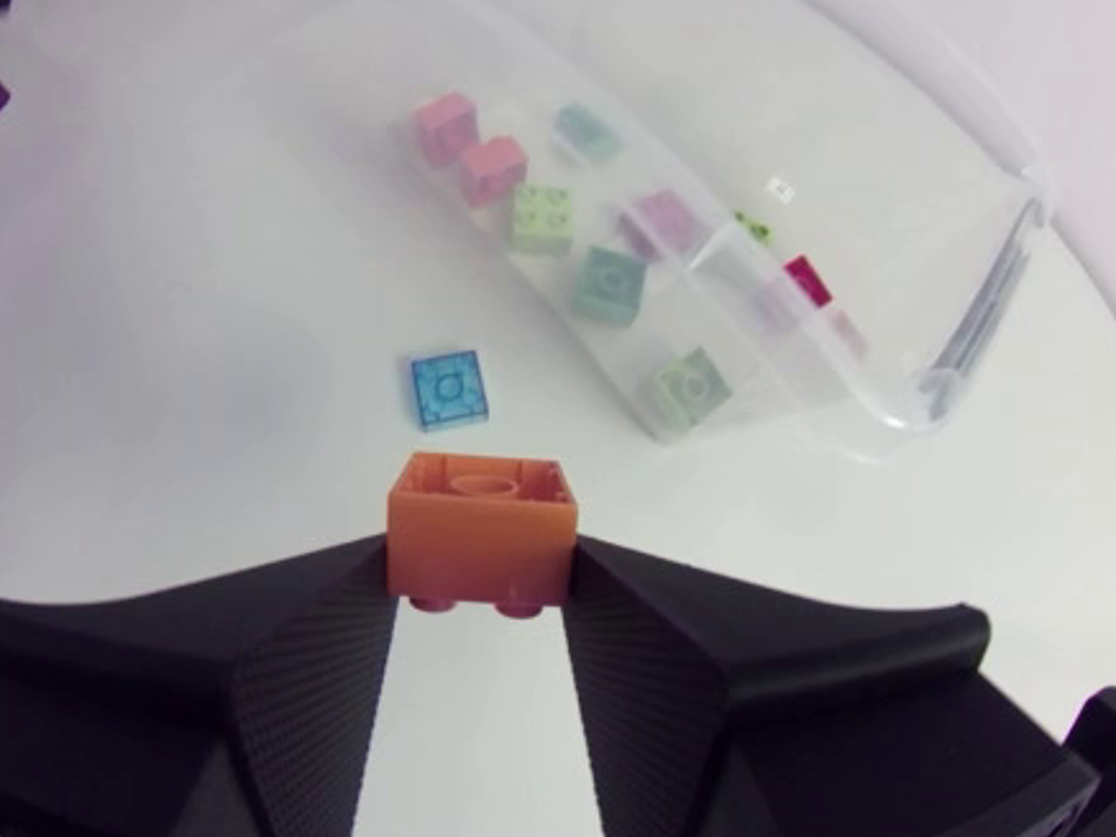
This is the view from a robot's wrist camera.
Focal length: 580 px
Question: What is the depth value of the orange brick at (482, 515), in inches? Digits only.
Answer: 3.5

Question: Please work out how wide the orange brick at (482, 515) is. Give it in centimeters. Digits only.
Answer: 2.9

